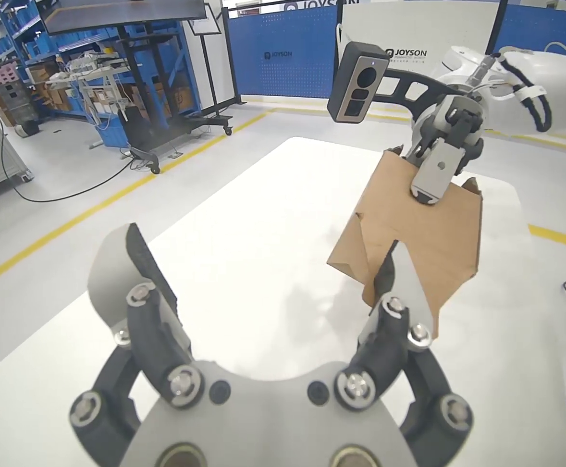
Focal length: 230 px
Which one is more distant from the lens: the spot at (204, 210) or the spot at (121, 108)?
spot at (121, 108)
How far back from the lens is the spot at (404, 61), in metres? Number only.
2.27
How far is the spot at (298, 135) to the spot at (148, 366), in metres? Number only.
2.58
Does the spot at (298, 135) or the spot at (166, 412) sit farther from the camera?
spot at (298, 135)
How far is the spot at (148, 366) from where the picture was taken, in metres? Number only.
0.06
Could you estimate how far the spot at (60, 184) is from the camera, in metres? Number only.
1.88
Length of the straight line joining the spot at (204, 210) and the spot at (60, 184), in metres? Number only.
2.36
